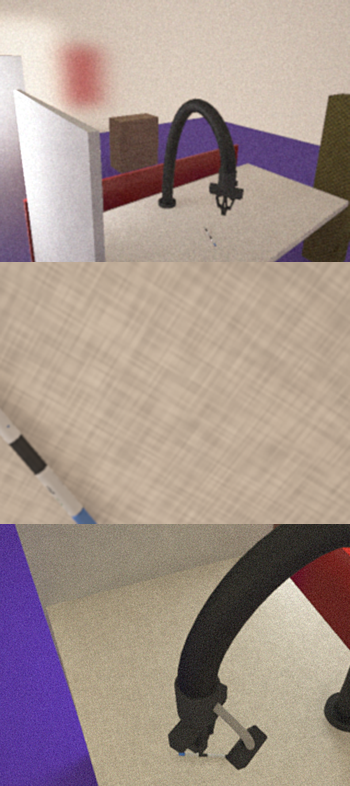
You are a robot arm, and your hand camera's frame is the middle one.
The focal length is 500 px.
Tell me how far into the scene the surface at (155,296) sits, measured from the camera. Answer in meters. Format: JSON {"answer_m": 0.195}
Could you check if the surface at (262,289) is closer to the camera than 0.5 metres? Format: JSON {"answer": true}
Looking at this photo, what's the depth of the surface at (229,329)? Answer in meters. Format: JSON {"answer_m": 0.202}
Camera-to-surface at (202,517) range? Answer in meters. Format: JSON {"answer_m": 0.230}
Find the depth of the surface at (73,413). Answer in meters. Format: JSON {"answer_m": 0.207}
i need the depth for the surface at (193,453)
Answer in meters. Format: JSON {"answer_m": 0.219}
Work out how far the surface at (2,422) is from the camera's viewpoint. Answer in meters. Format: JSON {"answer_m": 0.198}
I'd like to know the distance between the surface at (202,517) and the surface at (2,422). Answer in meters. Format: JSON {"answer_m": 0.101}
